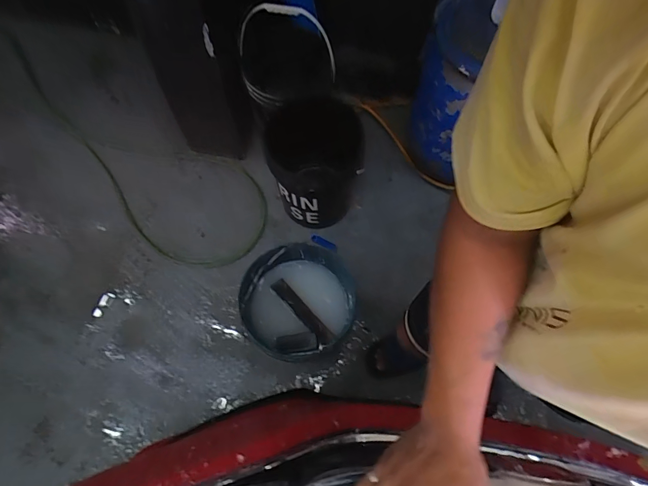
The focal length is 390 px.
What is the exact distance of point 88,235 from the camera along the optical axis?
152.5 cm

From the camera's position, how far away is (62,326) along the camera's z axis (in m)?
1.415

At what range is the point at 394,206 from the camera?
1518mm

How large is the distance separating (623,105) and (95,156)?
189.6 centimetres

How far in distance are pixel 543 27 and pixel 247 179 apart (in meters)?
1.487

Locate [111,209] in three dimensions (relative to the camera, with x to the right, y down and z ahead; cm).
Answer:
(-87.1, -13.6, 157.8)

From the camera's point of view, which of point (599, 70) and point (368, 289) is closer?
point (599, 70)

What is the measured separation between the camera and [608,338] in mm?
297

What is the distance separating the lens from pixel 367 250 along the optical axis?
1448mm

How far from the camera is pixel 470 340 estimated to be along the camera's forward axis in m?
0.407

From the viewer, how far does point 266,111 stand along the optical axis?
4.606 feet

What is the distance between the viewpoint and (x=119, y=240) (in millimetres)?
1512

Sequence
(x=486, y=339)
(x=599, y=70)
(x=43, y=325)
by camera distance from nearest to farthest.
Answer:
(x=599, y=70) < (x=486, y=339) < (x=43, y=325)

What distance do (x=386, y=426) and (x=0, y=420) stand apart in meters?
1.293

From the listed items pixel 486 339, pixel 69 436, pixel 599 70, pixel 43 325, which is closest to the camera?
pixel 599 70

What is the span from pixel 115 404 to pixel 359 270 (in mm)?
902

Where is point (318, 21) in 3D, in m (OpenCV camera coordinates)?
(-0.017, -0.691, 1.200)

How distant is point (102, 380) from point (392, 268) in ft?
3.439

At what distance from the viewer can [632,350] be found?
11.08 inches

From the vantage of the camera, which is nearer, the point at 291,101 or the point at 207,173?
the point at 291,101

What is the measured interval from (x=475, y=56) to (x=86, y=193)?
1.579m

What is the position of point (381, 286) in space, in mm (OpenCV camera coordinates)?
(212, 160, 1420)

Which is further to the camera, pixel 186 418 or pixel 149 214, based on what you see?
pixel 149 214
